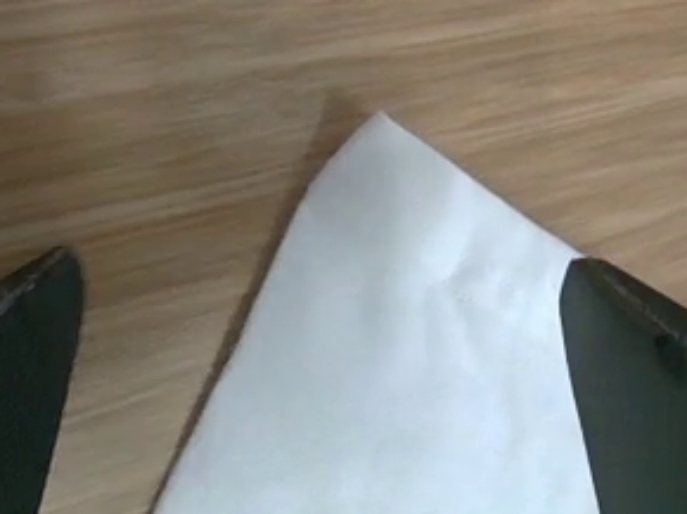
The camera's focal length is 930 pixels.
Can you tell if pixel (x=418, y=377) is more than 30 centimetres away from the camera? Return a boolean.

False

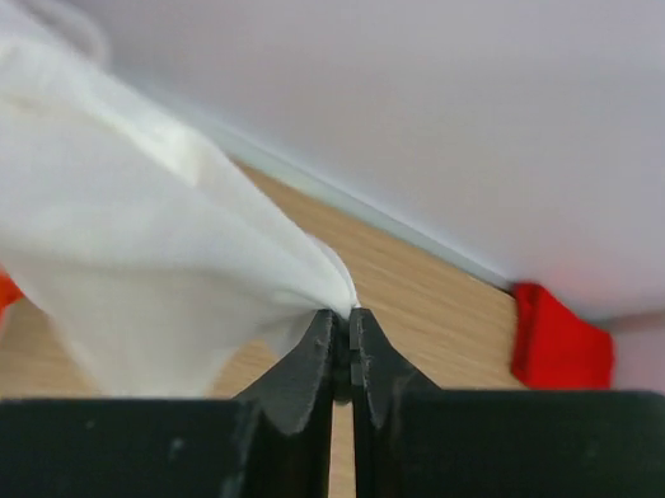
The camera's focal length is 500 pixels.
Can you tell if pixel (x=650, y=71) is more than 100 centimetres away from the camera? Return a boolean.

False

